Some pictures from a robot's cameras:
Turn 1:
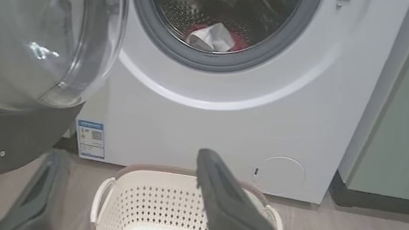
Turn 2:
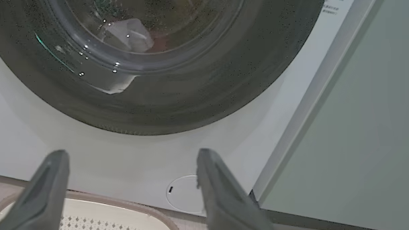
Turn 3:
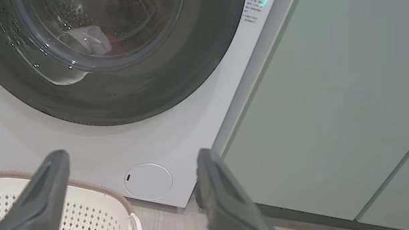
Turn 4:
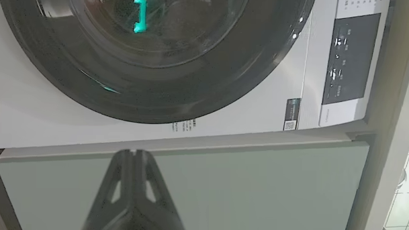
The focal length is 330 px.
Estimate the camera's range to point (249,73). 55.6 cm
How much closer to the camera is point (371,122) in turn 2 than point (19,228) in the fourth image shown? 12.8 cm
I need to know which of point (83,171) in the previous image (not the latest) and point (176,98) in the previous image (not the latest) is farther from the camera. Point (83,171) in the previous image (not the latest)
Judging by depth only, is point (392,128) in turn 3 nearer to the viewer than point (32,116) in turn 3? No
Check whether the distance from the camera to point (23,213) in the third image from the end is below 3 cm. No
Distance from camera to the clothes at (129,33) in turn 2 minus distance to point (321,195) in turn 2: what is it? -19.4 cm
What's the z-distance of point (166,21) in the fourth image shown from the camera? 56.4 cm
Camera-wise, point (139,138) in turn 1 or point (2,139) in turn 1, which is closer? Point (2,139) in turn 1
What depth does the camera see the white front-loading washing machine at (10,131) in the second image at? 57.7 cm
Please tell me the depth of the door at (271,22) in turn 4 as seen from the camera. 54.2 cm
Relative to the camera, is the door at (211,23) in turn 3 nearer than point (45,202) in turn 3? No
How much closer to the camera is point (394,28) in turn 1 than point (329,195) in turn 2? 13.0 cm
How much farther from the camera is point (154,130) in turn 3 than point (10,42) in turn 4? 15.2 cm
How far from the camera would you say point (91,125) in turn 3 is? 66.2 cm
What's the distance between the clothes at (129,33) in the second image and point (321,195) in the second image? 50.3 cm
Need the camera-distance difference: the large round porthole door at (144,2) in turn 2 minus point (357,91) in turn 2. -8.7 cm
